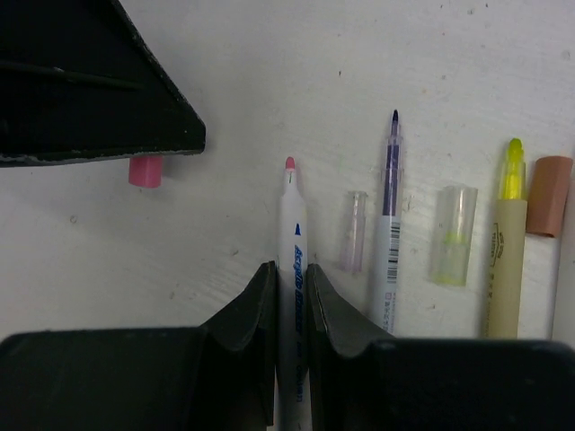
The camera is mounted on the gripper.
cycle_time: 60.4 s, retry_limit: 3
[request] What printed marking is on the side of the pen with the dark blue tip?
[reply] a barcode
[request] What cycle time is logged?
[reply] The logged cycle time is 60.4 s.
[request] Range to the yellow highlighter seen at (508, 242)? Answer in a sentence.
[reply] The yellow highlighter seen at (508, 242) is at a depth of 13 cm.
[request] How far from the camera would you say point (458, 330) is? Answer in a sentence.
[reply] The image puts point (458, 330) at a depth of 14 cm.
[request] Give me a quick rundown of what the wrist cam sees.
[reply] Several uncapped pens and markers are laid out on a pale surface with loose caps between them. The gripper at the bottom is around a white pen with a pink tip. Another black gripper-like part comes in from the upper left with a small pink piece at its end.
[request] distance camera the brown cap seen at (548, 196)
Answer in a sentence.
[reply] Along the camera's viewing axis, the brown cap seen at (548, 196) is 13 cm out.
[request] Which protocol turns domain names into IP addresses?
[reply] DNS
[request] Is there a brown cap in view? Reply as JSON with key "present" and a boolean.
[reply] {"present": true}
